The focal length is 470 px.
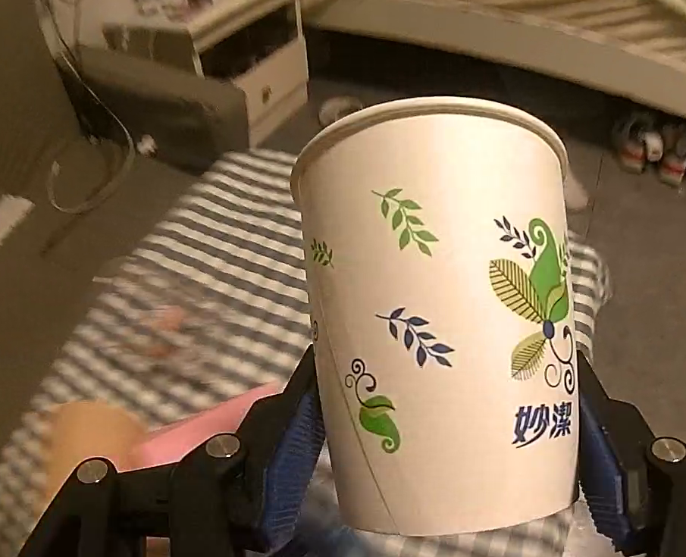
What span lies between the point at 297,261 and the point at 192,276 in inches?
3.79

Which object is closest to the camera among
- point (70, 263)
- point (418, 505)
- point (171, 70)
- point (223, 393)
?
point (418, 505)

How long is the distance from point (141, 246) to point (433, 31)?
1.092 metres

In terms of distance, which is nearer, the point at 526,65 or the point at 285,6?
the point at 526,65

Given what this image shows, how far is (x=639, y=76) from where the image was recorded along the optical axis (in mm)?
948

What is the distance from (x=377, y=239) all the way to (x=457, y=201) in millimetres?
16

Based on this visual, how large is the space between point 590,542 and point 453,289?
2.656 ft

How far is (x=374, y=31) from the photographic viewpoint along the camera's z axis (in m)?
1.263

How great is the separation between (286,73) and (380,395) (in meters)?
1.405

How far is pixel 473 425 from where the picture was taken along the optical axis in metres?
0.075

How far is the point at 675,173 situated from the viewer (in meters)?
1.097

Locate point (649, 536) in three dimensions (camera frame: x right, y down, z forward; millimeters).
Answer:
(47, 45, 56)

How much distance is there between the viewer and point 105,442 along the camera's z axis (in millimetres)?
244

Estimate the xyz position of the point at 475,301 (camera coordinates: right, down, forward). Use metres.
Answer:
(0.023, 0.004, 0.078)

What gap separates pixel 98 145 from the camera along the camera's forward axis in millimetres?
906

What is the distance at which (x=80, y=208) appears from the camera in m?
0.788

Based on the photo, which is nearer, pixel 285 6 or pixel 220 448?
pixel 220 448

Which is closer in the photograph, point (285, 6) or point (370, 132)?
point (370, 132)

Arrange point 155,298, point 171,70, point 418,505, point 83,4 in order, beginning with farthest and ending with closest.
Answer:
point 83,4 → point 171,70 → point 155,298 → point 418,505

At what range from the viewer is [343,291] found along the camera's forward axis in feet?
0.291

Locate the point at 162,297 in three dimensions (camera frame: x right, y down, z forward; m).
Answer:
(-0.159, 0.019, 0.388)

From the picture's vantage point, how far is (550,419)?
0.257 feet

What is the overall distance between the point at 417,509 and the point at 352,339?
0.111 ft
